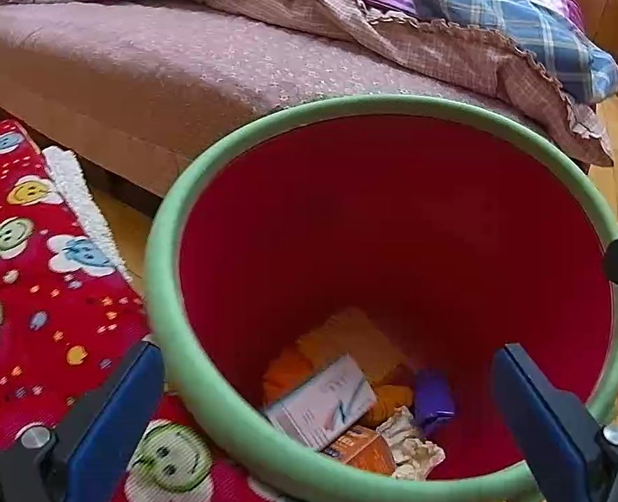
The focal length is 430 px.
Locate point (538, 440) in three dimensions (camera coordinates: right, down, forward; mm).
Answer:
(49, 42, 78)

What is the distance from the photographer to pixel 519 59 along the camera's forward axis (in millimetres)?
462

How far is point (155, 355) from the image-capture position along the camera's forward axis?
0.350 feet

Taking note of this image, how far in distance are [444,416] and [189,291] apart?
258mm

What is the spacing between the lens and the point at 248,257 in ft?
0.93

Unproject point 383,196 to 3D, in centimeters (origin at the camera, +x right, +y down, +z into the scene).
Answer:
(5.4, -4.0, 30.8)

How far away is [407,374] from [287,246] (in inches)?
6.98

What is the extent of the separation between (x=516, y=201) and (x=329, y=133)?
0.433 ft

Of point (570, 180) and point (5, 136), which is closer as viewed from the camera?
point (570, 180)

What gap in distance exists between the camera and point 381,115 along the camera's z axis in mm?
271

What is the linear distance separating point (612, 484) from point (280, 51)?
2.197 ft

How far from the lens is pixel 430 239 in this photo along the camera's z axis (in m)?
0.32

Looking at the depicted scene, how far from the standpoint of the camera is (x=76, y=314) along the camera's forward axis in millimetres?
174

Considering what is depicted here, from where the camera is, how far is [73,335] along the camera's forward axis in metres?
0.17

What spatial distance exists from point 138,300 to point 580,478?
0.19 metres

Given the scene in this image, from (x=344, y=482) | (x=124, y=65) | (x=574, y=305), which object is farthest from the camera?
(x=124, y=65)

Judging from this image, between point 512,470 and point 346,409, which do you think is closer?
point 512,470

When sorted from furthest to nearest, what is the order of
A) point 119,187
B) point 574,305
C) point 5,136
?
point 119,187 > point 5,136 > point 574,305

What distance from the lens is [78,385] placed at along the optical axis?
0.497 ft

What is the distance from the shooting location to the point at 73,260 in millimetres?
197

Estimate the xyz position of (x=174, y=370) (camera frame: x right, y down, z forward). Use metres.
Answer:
(-0.047, 0.042, 0.142)

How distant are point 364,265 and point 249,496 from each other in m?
0.26

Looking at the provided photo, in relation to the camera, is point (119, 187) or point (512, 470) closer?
point (512, 470)
